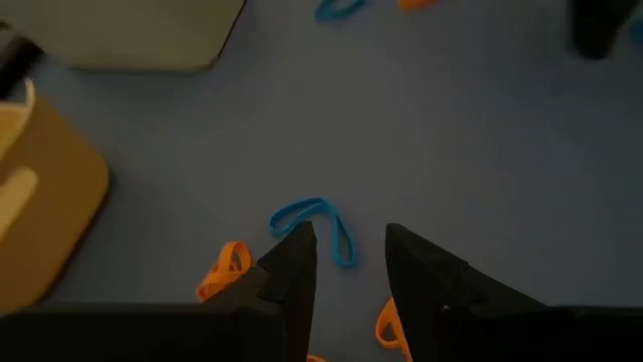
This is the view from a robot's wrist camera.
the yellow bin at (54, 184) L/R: left
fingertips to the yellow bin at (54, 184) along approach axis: 8.3 centimeters
